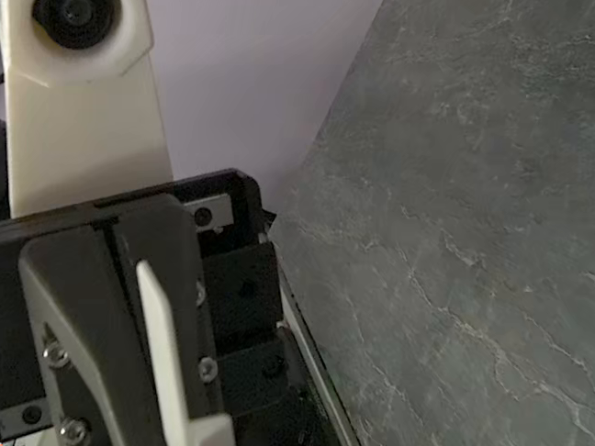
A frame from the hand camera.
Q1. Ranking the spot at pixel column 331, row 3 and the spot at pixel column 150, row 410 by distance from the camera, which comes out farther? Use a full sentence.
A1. Between the spot at pixel column 331, row 3 and the spot at pixel column 150, row 410, the one lying at greater depth is the spot at pixel column 331, row 3.

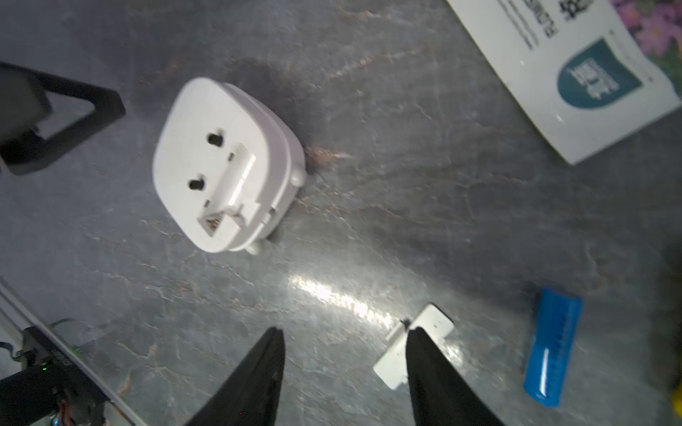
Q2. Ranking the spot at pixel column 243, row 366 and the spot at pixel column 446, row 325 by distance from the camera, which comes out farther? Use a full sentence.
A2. Between the spot at pixel column 243, row 366 and the spot at pixel column 446, row 325, the one lying at greater depth is the spot at pixel column 446, row 325.

